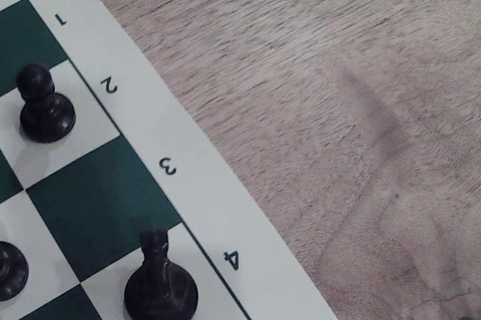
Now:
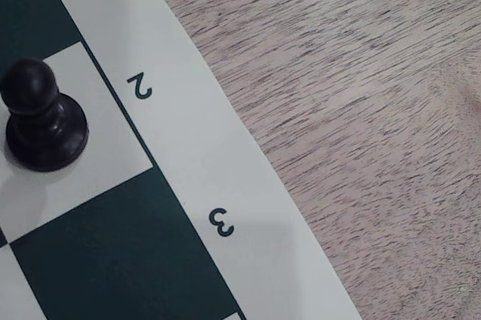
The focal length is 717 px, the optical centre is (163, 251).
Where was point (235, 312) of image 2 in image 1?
[180, 223]
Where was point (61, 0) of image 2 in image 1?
[53, 34]
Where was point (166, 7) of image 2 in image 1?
[125, 34]
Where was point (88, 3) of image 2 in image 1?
[71, 34]
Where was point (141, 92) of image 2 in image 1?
[110, 89]
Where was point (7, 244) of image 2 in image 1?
[23, 190]
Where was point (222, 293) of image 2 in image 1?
[170, 211]
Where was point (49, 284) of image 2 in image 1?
[53, 213]
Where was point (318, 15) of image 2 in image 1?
[231, 30]
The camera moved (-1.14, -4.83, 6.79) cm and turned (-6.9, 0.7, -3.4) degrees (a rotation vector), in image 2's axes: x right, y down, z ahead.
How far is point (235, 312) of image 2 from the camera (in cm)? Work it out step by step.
Match in image 1: (180, 223)
Lens distortion: small
Corrected for the turn = (180, 223) rotated by (6.9, -0.7, 3.4) degrees = (176, 137)
Parallax in y = 137 - 312 = -175 px
Pixels from centre = 137 - 251 = -114 px
Depth = (focal length × move down - pixels from centre × move ahead) / parallax = (717 × (-4.83) - (-114) × 6.79) / (-175) = (-3463.11 - (-774.06)) / (-175) = -2689.05 / (-175) = 15.4 cm
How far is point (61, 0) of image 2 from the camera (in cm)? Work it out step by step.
Match in image 1: (53, 34)
Lens distortion: too large to triangulate
Depth by eye ≈ 16.9 cm
